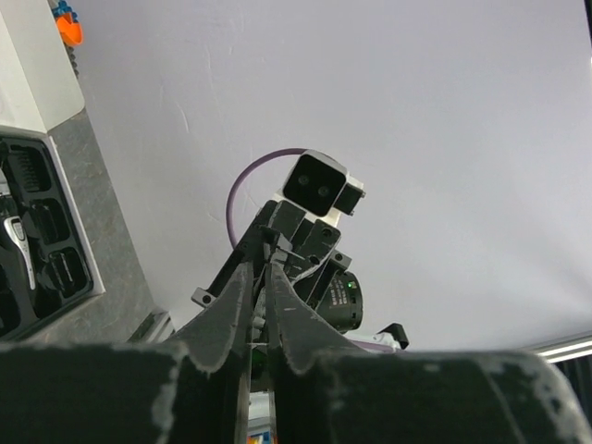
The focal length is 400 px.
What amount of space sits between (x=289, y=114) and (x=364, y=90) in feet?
0.49

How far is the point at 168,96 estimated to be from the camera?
0.74 metres

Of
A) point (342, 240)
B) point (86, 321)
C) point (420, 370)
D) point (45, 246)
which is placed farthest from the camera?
point (342, 240)

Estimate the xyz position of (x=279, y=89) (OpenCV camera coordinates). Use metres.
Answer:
(-0.032, -0.249, 0.753)

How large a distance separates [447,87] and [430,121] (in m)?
0.07

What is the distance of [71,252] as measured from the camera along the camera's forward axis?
452 millimetres

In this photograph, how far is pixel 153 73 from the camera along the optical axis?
0.73 metres

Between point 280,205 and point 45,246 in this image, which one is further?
point 45,246

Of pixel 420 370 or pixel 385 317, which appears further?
pixel 385 317

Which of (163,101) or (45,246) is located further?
(163,101)

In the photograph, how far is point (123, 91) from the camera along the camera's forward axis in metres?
0.73

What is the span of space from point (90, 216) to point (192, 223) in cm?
20.9

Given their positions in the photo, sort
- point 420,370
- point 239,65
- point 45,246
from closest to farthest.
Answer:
point 420,370, point 45,246, point 239,65

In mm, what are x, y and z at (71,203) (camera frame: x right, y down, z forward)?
(-276, -23, 471)

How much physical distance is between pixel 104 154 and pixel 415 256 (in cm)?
64.7

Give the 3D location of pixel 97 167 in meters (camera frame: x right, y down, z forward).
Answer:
(-0.358, -0.098, 0.695)

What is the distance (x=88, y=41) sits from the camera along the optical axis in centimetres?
71.7

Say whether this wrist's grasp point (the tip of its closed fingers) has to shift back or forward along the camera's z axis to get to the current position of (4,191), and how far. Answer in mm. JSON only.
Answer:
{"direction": "forward", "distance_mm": 225}

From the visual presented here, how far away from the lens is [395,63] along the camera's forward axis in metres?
0.76

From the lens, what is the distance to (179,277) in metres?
0.80

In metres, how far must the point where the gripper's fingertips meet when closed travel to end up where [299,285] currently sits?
0.12

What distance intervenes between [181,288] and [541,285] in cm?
73.2

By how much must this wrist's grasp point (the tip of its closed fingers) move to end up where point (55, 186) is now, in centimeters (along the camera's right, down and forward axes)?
(-27.2, -6.1, 30.6)

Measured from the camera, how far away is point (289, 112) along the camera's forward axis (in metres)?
0.76

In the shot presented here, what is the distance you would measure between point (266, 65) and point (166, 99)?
20.1 cm

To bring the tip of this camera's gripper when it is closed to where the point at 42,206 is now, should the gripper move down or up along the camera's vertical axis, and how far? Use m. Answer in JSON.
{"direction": "up", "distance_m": 0.036}

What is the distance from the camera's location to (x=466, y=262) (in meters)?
0.83
